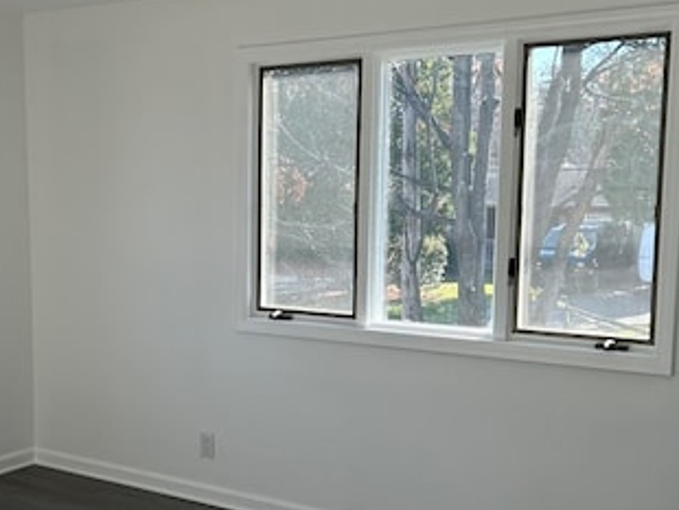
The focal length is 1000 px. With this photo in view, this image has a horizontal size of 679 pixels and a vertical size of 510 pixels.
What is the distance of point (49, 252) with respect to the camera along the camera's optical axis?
5.29 metres

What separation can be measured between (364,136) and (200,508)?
194 centimetres

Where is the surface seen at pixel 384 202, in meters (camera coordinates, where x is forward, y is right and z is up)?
(4.41, 0.19, 0.23)

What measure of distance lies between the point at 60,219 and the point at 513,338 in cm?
253

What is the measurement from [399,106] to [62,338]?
2.25 meters

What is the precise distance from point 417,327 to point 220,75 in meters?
1.50

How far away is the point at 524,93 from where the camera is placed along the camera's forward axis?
4.03 m

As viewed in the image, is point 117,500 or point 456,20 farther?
point 117,500

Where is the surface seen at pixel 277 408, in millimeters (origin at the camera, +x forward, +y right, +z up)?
(4634, -294, -717)

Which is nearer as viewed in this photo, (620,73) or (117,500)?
(620,73)

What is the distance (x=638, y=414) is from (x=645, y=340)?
276 millimetres

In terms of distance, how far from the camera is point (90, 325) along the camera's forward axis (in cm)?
517

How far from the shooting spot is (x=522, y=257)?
408 centimetres

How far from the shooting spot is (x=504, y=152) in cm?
406

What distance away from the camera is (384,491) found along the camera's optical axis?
14.3 ft

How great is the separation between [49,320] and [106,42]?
5.01 feet

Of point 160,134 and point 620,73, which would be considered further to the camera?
point 160,134

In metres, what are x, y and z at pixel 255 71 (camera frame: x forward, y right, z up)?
(4.64, -0.40, 0.85)

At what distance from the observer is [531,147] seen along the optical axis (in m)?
4.05

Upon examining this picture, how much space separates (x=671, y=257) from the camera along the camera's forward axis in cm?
372

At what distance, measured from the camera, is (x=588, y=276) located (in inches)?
156
